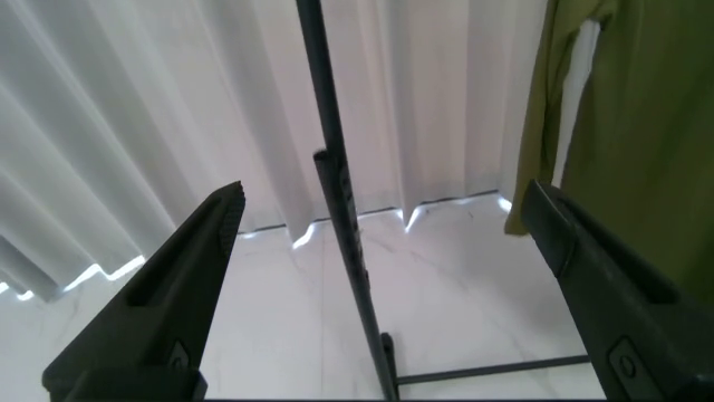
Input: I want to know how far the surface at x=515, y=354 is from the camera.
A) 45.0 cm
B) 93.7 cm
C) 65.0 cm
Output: B
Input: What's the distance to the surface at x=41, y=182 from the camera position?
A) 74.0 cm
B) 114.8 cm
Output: B
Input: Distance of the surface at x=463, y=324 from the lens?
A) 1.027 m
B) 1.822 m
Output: A
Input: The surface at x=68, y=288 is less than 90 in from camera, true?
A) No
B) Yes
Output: B
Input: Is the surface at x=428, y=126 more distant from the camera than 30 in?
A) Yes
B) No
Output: A
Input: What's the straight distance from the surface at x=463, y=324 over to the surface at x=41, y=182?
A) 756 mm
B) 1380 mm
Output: B
